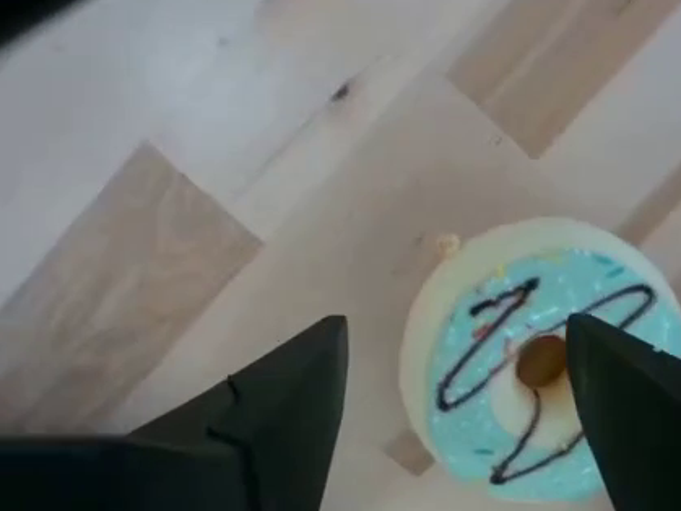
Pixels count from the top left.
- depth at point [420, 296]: 0.162 m.
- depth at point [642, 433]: 0.072 m.
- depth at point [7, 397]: 0.180 m.
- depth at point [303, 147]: 0.159 m.
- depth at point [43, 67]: 0.162 m.
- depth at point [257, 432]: 0.064 m.
